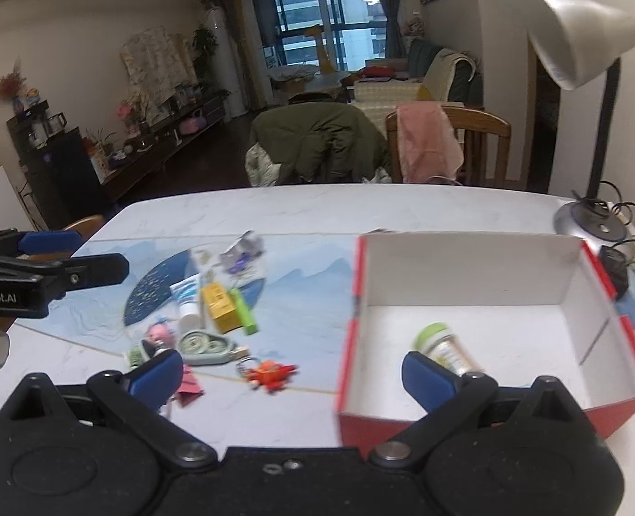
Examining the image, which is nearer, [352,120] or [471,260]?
[471,260]

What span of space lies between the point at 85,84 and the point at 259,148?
2.426 meters

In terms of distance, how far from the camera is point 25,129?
171.0 cm

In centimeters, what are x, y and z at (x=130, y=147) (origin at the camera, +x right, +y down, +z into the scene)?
(-183.7, -113.5, 289.2)

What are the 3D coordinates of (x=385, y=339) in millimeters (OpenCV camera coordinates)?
(82, 96, 389)

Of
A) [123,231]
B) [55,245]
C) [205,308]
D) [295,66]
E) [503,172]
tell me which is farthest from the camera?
[295,66]

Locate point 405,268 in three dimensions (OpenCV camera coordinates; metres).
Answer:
(0.104, 0.011, 0.388)

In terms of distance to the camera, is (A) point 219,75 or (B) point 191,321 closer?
(B) point 191,321

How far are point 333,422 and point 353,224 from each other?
1.189 feet

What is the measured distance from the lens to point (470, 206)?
1.946ft

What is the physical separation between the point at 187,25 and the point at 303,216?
4.612m

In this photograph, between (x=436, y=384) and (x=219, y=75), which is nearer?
(x=436, y=384)

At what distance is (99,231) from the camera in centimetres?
75.4

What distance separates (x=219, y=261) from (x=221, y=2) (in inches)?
199.87

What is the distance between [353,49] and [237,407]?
16.531 feet

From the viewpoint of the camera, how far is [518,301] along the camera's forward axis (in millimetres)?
387

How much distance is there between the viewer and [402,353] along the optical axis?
0.369 m

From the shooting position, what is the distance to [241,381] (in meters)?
0.369

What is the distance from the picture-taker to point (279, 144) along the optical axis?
135.7 centimetres

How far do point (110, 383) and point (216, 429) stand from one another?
0.965ft

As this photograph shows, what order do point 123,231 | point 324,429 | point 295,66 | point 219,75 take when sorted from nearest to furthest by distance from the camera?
1. point 324,429
2. point 123,231
3. point 295,66
4. point 219,75

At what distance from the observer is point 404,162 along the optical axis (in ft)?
3.829

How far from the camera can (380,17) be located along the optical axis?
12.535 feet
